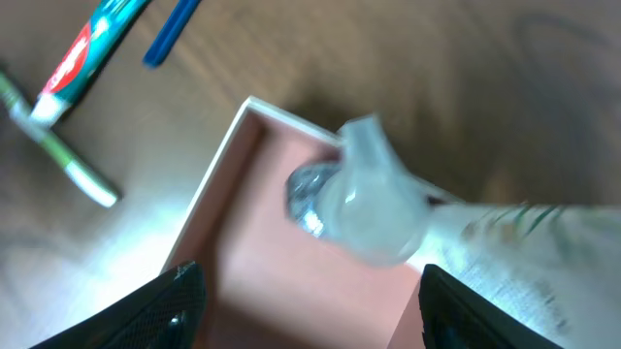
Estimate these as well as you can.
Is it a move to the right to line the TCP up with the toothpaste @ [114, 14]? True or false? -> False
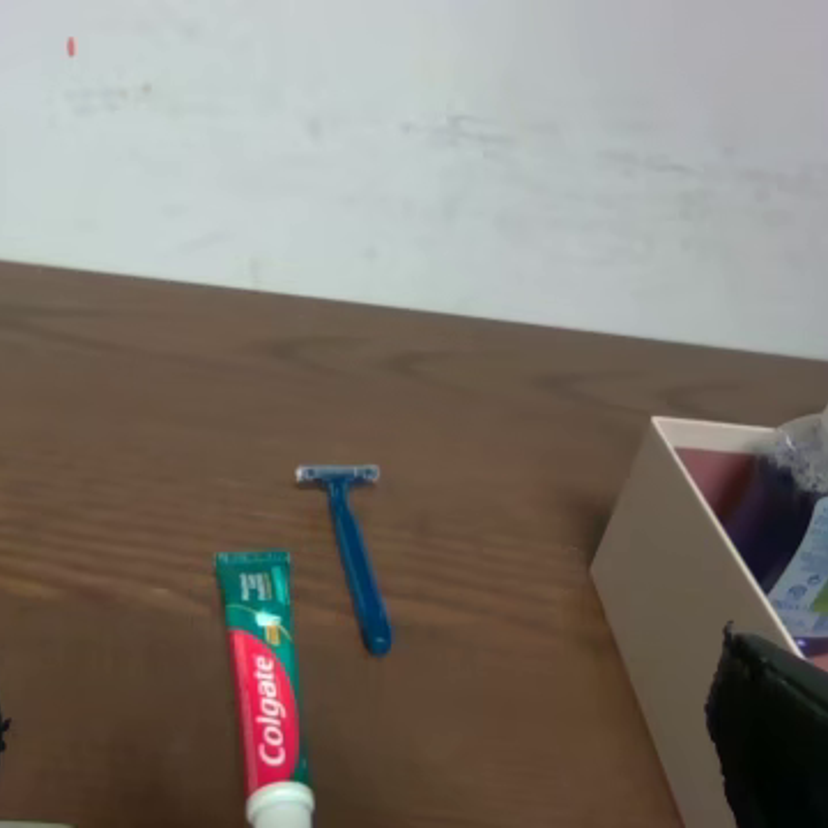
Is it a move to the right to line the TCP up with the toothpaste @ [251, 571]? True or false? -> False
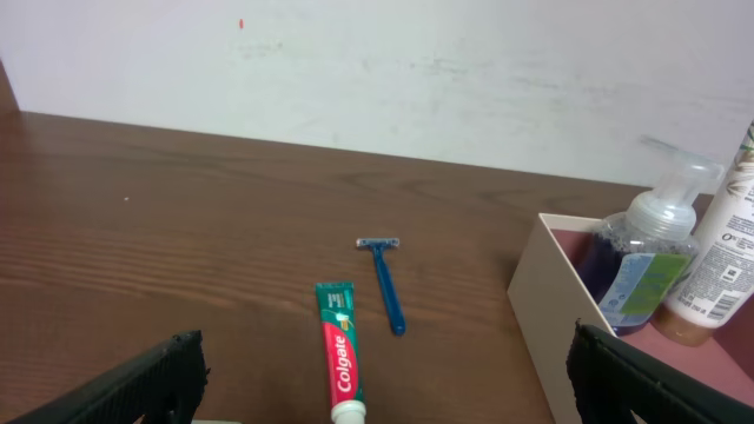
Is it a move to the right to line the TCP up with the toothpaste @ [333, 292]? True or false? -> False
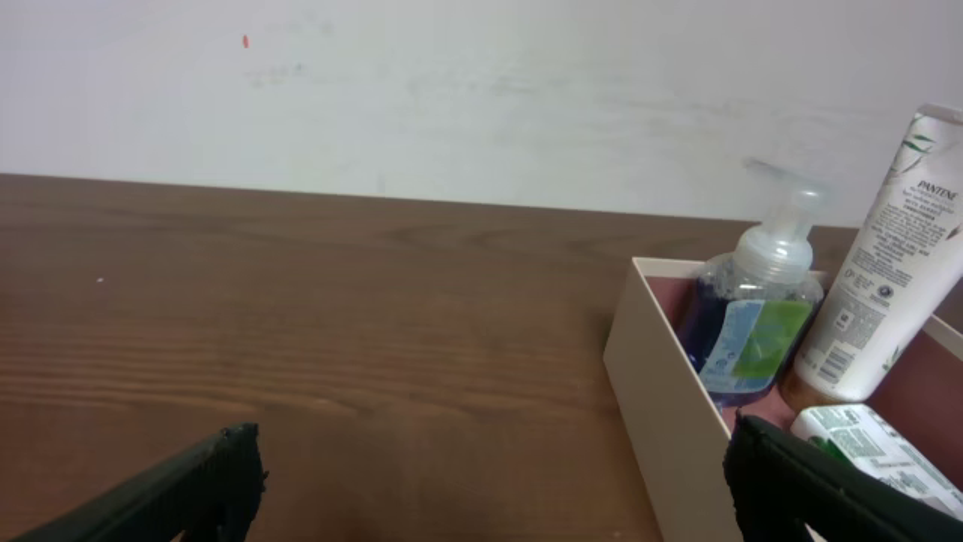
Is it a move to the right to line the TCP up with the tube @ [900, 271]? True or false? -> True
